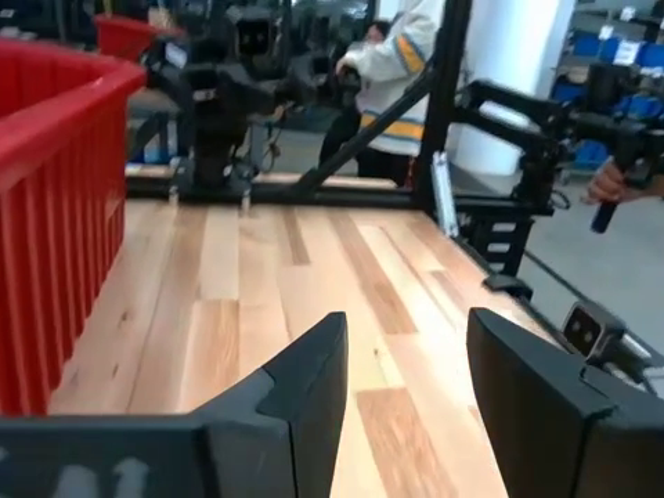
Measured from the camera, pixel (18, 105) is 21 inches away.
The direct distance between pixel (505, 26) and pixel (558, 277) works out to 110 inches.
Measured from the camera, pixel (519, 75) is 171 inches away.
